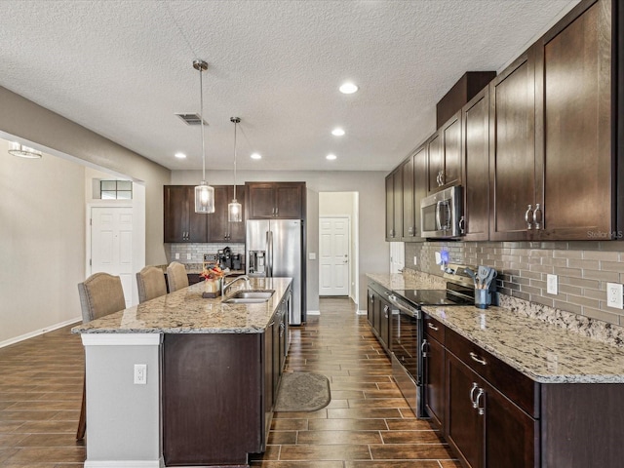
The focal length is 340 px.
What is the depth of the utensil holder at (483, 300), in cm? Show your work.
Edge pixels: (483, 288), (483, 309)
True size ≈ 15.4 cm
Size in pixels = 309 - 288 = 21 px
Distance = focal length * true size / size in pixels = 340 * 15.4 / 21 = 249.3 cm
